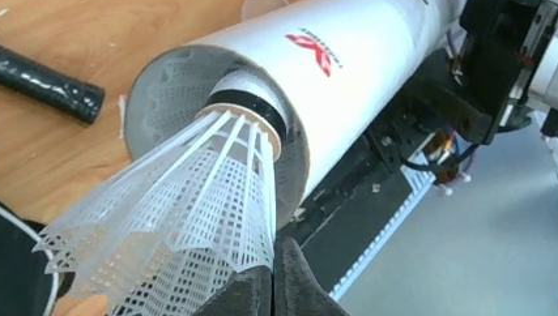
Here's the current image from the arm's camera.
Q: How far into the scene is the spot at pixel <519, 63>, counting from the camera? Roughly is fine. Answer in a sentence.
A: The spot at pixel <519, 63> is at a depth of 34 centimeters.
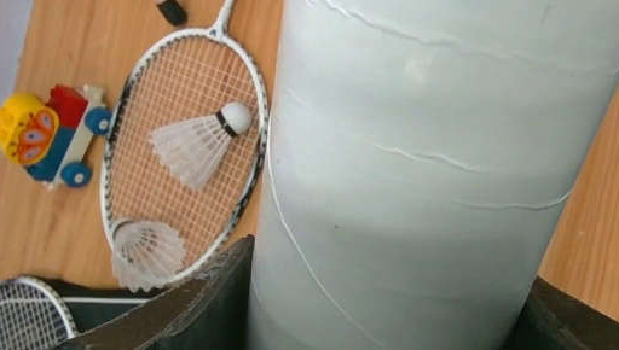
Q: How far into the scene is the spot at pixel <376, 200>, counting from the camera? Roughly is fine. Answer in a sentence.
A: The spot at pixel <376, 200> is at a depth of 8 centimeters.
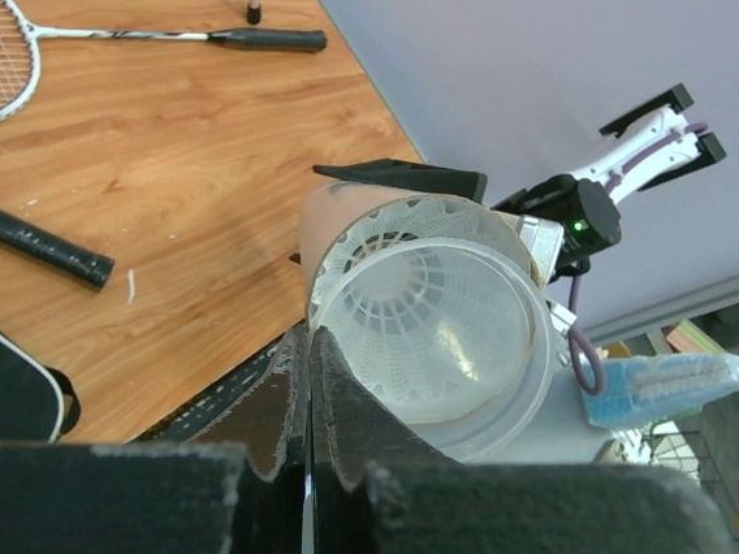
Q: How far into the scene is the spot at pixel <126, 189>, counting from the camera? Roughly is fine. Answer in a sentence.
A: The spot at pixel <126, 189> is at a depth of 51 centimeters.
